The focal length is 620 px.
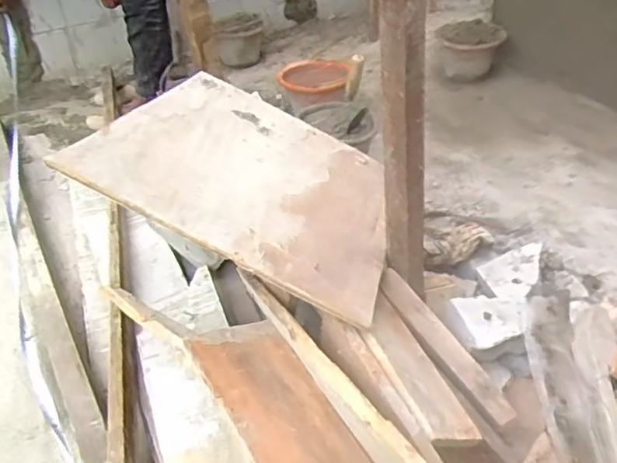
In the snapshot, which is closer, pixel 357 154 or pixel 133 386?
pixel 133 386

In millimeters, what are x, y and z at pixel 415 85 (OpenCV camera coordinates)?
(149, -204, 862)

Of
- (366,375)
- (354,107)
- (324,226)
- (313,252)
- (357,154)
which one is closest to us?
(366,375)

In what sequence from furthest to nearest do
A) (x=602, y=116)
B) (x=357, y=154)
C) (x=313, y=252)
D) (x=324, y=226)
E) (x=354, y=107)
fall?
1. (x=602, y=116)
2. (x=354, y=107)
3. (x=357, y=154)
4. (x=324, y=226)
5. (x=313, y=252)

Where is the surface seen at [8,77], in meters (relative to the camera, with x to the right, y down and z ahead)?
(-1.173, -0.604, 2.427)

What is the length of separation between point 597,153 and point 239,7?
1.629 m

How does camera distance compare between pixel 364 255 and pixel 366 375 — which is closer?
pixel 366 375

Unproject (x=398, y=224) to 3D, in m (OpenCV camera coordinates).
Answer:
(0.150, -0.011, 1.037)

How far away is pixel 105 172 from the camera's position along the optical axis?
2.947 ft

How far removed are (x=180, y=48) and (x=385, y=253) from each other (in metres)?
1.729

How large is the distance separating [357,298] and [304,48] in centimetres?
211.8

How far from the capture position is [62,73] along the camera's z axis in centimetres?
250.6

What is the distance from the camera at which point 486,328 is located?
42.72 inches

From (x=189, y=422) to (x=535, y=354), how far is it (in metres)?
0.592

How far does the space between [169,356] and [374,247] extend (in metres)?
0.427

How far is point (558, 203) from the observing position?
1688 millimetres

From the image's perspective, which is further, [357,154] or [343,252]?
[357,154]

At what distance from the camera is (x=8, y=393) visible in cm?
124.6

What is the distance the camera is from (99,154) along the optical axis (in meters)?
0.947

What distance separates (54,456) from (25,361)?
24.1cm

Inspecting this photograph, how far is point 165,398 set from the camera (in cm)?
105.9

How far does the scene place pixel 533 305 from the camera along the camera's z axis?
111.7cm

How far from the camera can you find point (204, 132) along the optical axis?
118.2 cm
